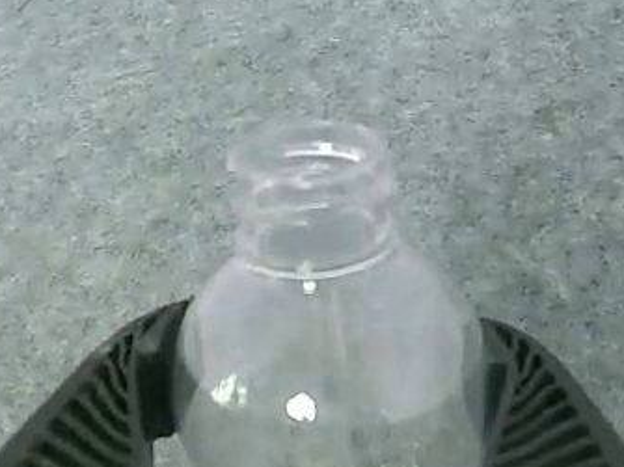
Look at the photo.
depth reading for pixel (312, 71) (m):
0.316
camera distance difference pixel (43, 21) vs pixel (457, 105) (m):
0.091
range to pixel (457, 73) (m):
0.292
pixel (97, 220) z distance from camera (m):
0.309
